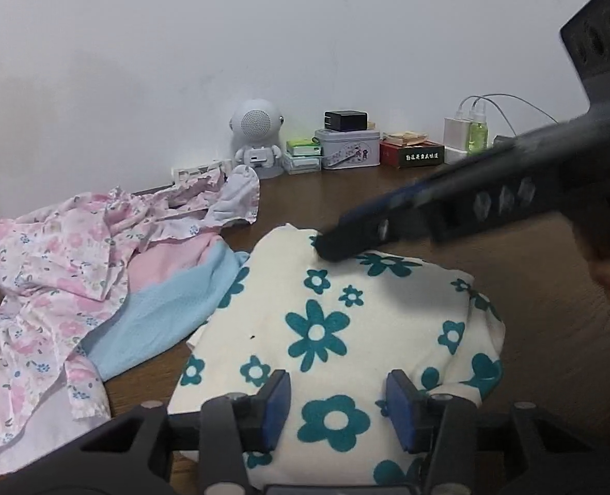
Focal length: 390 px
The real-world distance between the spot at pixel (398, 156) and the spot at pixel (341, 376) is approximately 0.551 meters.
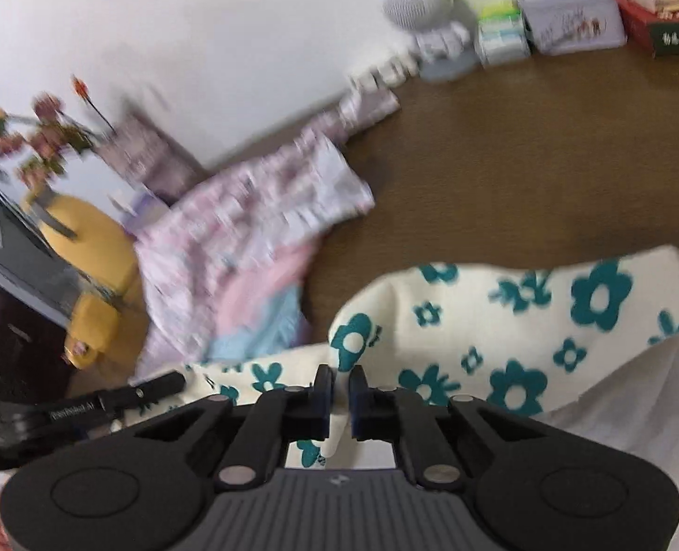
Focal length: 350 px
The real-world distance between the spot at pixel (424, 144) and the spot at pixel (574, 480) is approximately 0.281 meters.
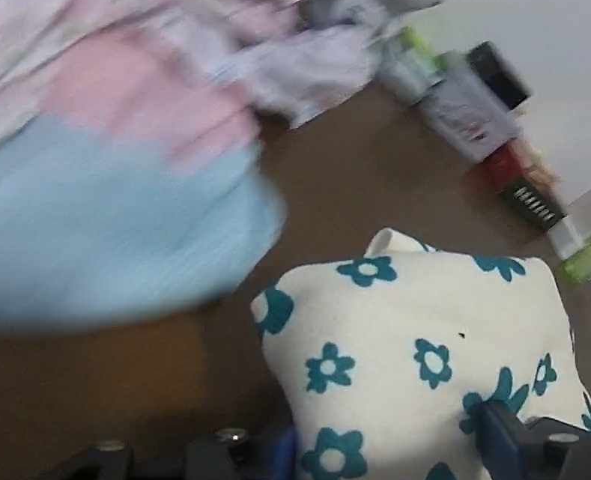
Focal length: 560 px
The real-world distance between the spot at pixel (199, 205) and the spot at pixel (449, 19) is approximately 0.456 meters.
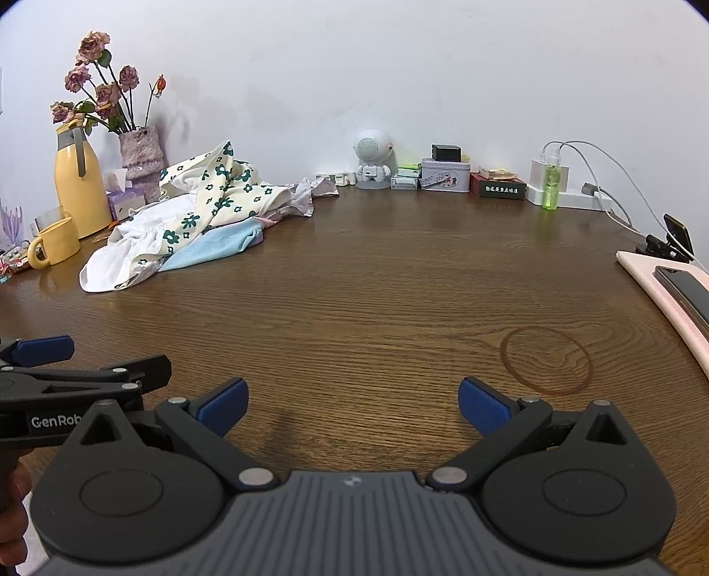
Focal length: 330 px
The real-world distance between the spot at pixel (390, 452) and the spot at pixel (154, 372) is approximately 0.125 meters.
